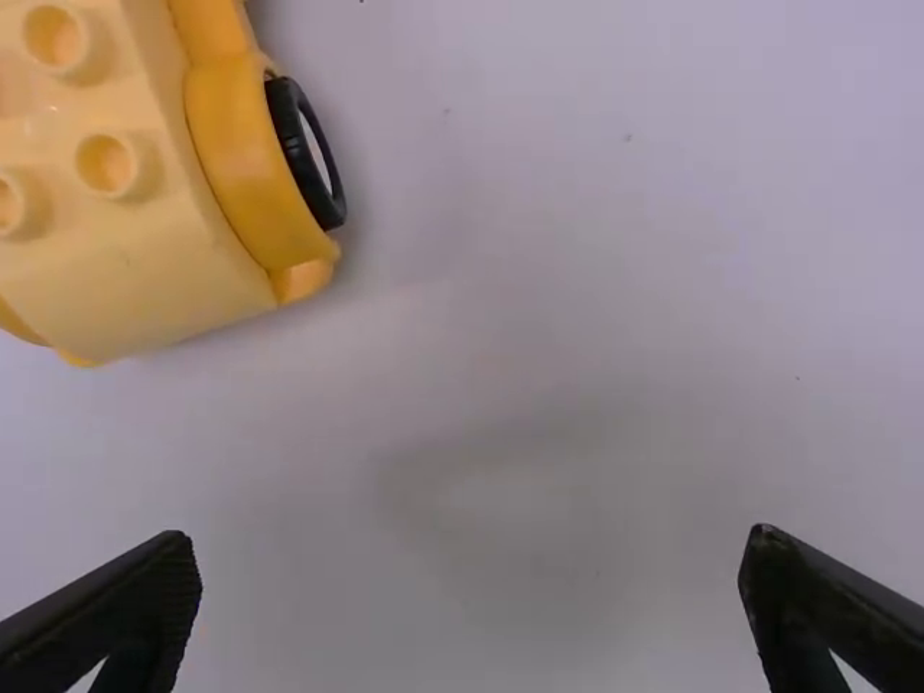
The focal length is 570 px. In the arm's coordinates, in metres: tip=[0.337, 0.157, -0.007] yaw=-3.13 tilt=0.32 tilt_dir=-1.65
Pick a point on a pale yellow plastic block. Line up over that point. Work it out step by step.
Pale yellow plastic block: pixel (117, 234)
Where the gripper would land: (464, 493)
Offset right in the picture: about -0.048 m
Offset up in the picture: about 0.054 m
Picture right, in the arm's axes = (cos(yaw), sin(yaw)) = (cos(-3.13), sin(-3.13)) = (-1.000, -0.012)
Picture up, in the arm's axes = (-sin(yaw), cos(yaw)) = (0.012, -1.000)
Move = offset right * picture right + offset up * picture up = -0.048 * (-1.000, -0.012) + 0.054 * (0.012, -1.000) = (0.049, -0.053) m
Goal = tip + move = (0.337, 0.157) + (0.049, -0.053) = (0.386, 0.104) m
Length of the move = sqrt(0.049^2 + (-0.053)^2) = 0.072 m
Already lined up (within 0.02 m)? 0.072 >= 0.02, so no
